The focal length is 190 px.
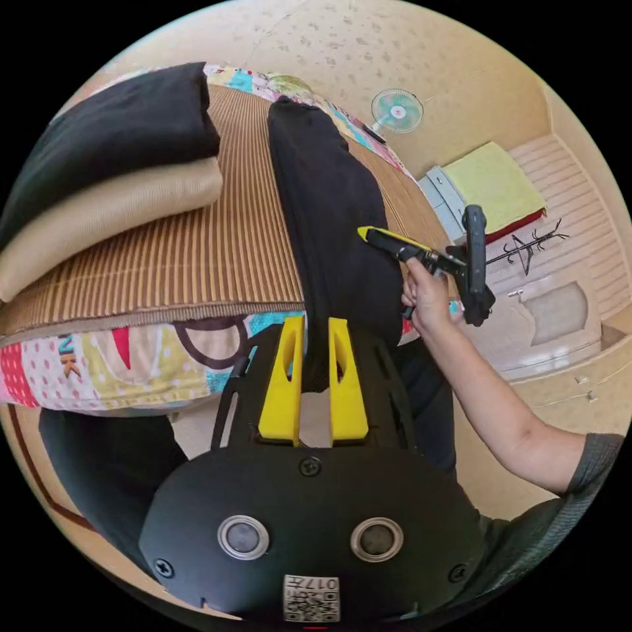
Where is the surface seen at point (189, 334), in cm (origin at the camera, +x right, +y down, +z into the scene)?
(-14.5, 1.2, 18.2)

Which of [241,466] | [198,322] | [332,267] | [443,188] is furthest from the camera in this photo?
[443,188]

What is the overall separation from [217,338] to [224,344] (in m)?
0.01

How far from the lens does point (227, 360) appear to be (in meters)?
0.21

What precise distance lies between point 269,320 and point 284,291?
0.05 metres

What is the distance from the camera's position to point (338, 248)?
0.33m

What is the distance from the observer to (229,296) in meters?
0.21

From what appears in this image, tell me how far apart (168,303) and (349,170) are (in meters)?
0.58

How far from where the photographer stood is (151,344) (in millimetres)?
155

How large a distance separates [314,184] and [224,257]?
28.2 cm

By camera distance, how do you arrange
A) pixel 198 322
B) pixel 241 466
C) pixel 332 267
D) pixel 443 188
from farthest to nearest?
pixel 443 188 → pixel 332 267 → pixel 198 322 → pixel 241 466

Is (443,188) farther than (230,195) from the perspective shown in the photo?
Yes

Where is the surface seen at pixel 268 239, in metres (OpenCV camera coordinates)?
(-0.078, -0.133, 0.272)

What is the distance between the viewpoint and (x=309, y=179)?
344 millimetres

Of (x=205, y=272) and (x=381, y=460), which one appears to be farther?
(x=205, y=272)

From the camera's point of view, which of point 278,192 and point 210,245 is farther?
point 278,192

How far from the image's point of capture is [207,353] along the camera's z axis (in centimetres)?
19.6

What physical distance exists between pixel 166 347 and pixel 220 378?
0.08 metres

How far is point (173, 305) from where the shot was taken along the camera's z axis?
0.565 feet

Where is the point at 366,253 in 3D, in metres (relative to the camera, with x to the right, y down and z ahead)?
(0.101, -0.146, 0.361)

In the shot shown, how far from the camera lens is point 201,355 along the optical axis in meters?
0.19

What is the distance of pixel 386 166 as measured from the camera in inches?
34.17

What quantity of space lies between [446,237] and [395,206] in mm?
680
